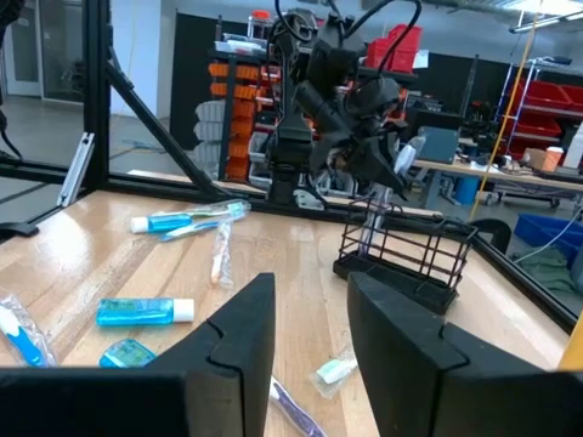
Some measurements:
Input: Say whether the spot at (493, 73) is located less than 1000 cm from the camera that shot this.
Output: yep
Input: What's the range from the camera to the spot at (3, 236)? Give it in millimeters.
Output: about 503 mm
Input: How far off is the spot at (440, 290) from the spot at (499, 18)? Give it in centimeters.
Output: about 514.7 cm
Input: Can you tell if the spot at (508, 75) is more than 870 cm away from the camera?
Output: nope
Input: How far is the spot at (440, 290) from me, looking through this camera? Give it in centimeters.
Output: about 52.0 cm
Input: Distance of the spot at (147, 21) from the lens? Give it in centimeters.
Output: about 431.3 cm
